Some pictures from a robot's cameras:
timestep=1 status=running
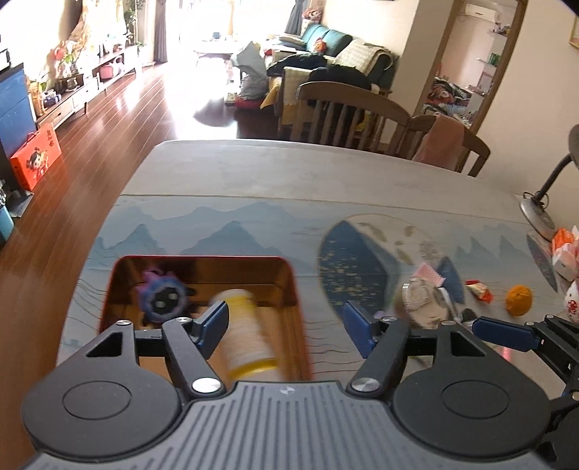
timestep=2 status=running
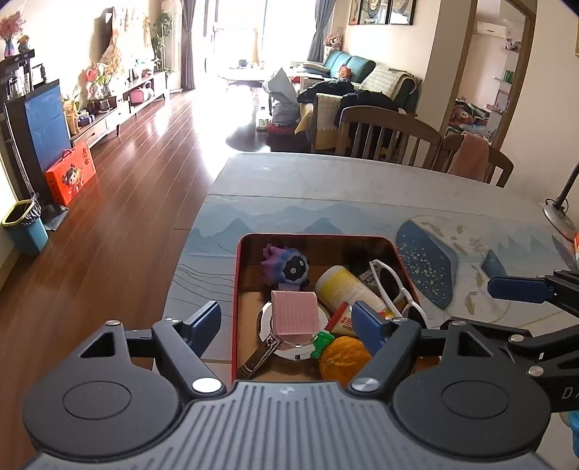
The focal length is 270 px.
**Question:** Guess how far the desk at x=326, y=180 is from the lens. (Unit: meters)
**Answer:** 0.523 m.

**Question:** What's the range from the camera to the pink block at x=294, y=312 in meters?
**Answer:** 0.236 m.

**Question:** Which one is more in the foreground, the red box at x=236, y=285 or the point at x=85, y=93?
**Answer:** The red box at x=236, y=285.

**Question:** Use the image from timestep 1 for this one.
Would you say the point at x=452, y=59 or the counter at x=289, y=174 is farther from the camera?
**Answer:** The point at x=452, y=59.

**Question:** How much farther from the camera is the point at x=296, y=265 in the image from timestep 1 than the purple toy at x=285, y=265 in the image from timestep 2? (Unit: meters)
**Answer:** 0.065 m.

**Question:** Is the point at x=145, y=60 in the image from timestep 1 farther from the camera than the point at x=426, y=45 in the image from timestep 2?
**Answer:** Yes.

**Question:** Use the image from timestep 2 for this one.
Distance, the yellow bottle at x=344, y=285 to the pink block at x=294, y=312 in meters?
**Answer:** 0.066 m.

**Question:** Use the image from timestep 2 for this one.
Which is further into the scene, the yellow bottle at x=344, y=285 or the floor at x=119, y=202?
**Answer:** The floor.

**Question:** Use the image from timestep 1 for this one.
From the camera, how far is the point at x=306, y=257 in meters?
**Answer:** 0.358 m.

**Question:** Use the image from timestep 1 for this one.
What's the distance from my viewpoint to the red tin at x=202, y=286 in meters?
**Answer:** 0.290 m.

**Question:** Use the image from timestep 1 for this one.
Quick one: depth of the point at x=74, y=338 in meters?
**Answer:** 0.223 m.

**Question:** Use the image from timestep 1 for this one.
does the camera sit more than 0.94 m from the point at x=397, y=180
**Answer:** No.

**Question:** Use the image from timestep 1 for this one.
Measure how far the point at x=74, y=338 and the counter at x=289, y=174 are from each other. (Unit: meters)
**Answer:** 0.420 m.

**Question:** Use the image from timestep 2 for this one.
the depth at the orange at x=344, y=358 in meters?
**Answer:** 0.207 m.

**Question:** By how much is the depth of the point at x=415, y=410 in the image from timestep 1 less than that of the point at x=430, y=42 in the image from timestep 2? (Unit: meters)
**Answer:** 1.419 m.

